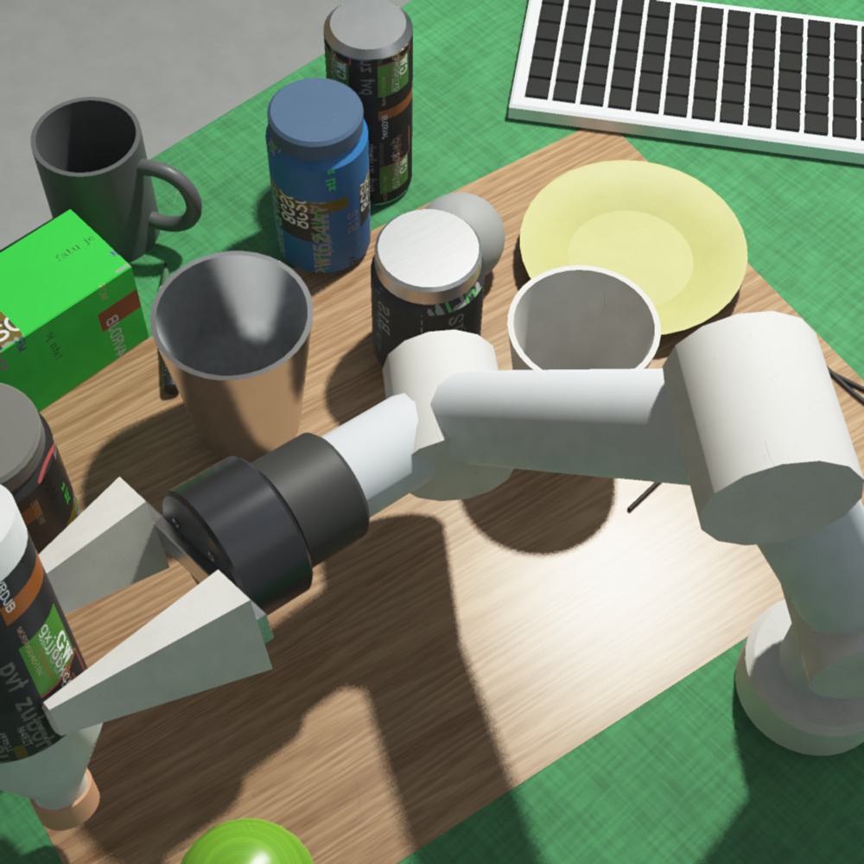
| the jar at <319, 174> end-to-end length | 4.9 in. |
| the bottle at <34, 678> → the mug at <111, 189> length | 14.2 in. |
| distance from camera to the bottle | 24.0 in. |
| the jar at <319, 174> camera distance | 33.0 in. |
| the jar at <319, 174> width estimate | 2.3 in. |
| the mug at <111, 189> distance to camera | 34.1 in. |
